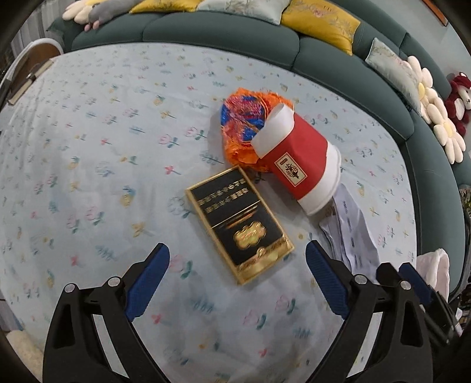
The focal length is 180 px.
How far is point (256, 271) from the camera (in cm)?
13.2
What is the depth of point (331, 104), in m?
0.27
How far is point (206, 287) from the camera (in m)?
0.13
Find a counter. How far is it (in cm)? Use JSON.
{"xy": [88, 141], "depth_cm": 16.1}
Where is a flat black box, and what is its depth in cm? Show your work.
Location: (240, 224)
Opposite edges: (211, 177), (267, 268)
Span in pixels = √((267 − 211)² + (268 − 177)²) = 107 px
Actual span ≈ 9.0 cm
Depth = focal length × actual span / span in pixels = 180 × 9.0 / 107 = 15.1 cm
